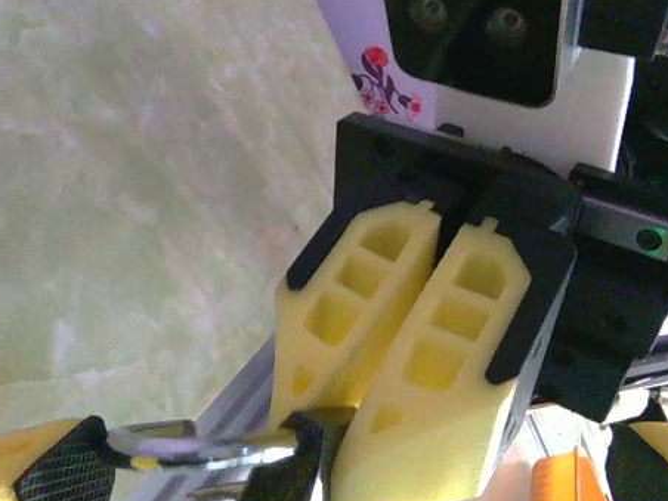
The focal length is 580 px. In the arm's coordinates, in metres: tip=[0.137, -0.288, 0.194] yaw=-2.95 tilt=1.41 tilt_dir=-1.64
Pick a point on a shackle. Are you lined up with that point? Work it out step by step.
Shackle: pixel (200, 447)
Where the gripper would land if lowered straight down: (301, 429)
Offset right in the image ~ -0.020 m
Offset up in the image ~ -0.010 m
Image right, in the arm's axes = (cos(yaw), sin(yaw)) = (cos(-2.95), sin(-2.95)) = (-0.982, -0.190)
Image up, in the arm's axes = (-sin(yaw), cos(yaw)) = (0.190, -0.982)
Move = offset right * image right + offset up * image up = -0.020 * (-0.982, -0.190) + (-0.010) * (0.190, -0.982) = (0.018, 0.014) m
Target = tip + move = (0.137, -0.288) + (0.018, 0.014) = (0.155, -0.274) m
Distance to move = sqrt(0.018**2 + 0.014**2) = 0.023 m
Lined up (within 0.02 m)? 0.023 >= 0.02, so no
